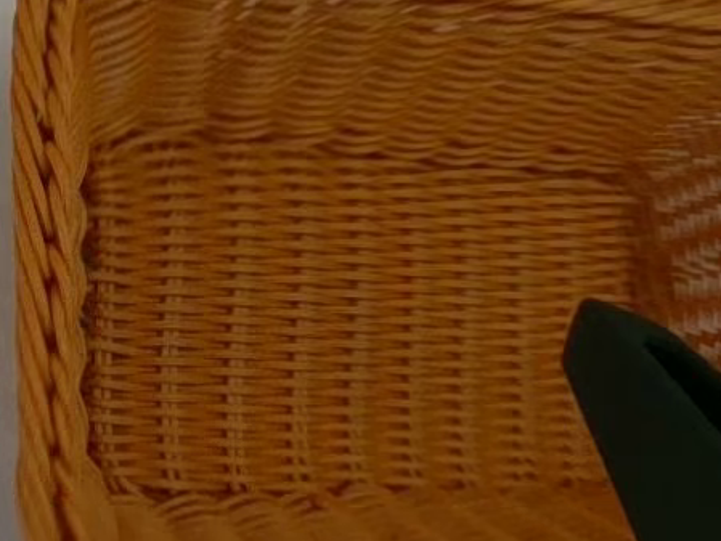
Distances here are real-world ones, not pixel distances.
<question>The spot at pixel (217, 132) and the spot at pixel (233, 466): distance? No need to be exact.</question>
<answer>119 millimeters</answer>
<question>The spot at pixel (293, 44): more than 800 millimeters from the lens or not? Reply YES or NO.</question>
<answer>NO</answer>
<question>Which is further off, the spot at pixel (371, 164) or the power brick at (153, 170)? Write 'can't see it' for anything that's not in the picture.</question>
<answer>can't see it</answer>
